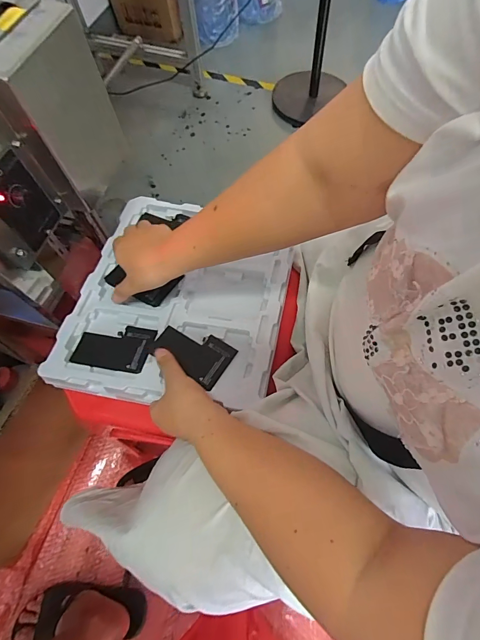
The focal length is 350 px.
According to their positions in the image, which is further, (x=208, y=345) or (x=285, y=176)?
(x=208, y=345)

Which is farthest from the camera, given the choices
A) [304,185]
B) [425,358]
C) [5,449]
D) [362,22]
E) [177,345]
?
[362,22]

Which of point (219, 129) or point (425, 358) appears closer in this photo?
point (425, 358)

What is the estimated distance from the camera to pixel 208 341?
17.80 inches

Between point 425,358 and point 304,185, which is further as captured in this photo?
point 304,185

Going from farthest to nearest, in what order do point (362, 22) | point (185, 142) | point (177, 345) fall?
point (362, 22) > point (185, 142) > point (177, 345)

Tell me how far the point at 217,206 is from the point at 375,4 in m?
2.259

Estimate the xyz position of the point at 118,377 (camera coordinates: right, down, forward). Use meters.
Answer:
(-0.144, 0.070, 0.444)

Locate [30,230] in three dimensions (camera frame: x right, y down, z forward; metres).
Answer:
(-0.235, -0.104, 0.426)

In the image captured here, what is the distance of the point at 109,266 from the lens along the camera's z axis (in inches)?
20.90

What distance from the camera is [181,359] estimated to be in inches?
17.35

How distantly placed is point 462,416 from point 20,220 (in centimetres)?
45.7

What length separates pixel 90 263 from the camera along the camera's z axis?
111.1 cm

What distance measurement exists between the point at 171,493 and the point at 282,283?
0.295 metres

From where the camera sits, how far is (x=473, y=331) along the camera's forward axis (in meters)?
0.171

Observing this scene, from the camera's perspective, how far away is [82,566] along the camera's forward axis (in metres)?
0.810

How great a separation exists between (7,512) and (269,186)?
798 mm

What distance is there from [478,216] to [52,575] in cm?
102.3

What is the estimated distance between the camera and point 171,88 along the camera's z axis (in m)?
1.563

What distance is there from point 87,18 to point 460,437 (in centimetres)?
198.8

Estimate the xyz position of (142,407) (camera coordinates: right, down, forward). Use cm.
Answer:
(-12.2, 11.3, 47.0)

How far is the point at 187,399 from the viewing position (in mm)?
349

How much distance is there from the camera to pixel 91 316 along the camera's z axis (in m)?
0.497
